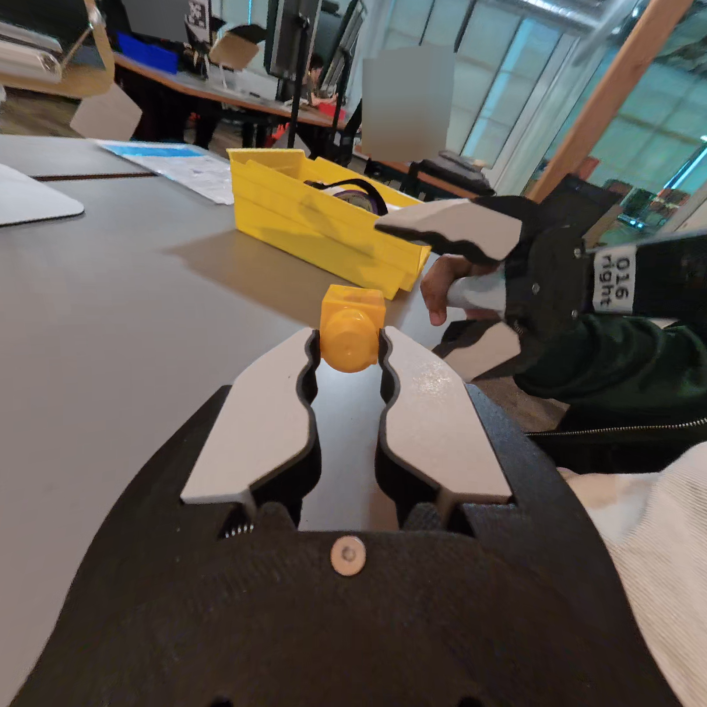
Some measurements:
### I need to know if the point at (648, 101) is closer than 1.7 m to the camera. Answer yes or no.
No

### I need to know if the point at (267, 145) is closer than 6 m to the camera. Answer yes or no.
Yes

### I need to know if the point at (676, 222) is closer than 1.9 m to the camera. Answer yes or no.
No

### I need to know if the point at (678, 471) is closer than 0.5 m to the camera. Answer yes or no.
Yes

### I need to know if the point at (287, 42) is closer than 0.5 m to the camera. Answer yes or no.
No

